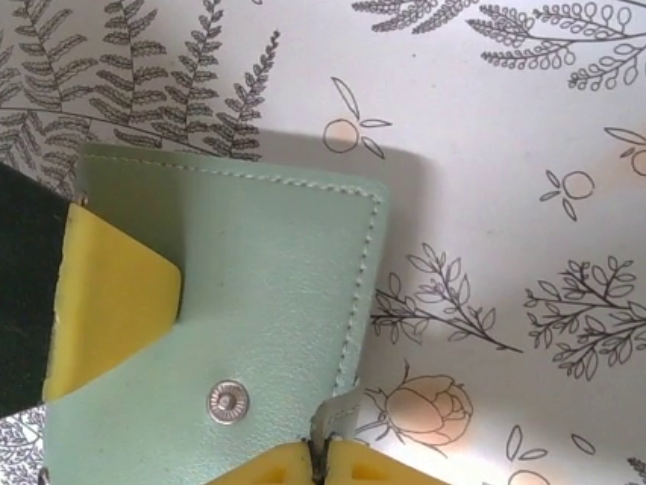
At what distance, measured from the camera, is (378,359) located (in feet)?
0.45

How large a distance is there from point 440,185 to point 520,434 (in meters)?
0.06

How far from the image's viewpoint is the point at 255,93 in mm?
146

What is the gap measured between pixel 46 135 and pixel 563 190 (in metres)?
0.14

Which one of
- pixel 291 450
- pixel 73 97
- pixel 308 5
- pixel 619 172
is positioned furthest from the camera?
pixel 73 97

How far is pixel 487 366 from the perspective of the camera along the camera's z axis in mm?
127

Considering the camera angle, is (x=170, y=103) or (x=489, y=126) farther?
(x=170, y=103)

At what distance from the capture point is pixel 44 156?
0.17 metres

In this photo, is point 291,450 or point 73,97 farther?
point 73,97

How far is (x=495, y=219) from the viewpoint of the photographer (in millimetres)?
126

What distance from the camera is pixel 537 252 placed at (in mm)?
123

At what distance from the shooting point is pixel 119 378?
0.14m

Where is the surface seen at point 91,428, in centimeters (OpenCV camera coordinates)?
(-5.8, 4.6, 14.5)

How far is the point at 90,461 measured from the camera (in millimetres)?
145

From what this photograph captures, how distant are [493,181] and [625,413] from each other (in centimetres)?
5.3

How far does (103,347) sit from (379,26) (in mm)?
91

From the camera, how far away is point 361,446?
8.7 cm

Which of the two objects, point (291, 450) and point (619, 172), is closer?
point (291, 450)

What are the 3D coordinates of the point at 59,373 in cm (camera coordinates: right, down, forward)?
(-4.7, 2.3, 10.4)

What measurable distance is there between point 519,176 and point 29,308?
0.320 ft

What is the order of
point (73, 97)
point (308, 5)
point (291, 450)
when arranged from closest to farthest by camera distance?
1. point (291, 450)
2. point (308, 5)
3. point (73, 97)

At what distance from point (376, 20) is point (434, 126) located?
2.8 centimetres

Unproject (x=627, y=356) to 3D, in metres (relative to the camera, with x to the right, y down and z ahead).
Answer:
(0.060, 0.023, 0.117)
